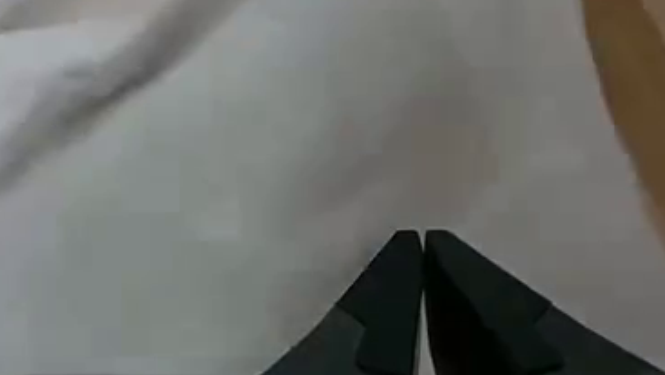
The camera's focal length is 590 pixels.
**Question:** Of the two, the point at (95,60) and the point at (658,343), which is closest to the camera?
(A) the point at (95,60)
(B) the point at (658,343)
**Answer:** (B)

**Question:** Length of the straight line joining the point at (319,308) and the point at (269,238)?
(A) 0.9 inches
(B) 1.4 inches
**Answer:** (A)

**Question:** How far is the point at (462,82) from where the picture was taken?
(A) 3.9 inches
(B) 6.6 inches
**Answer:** (B)

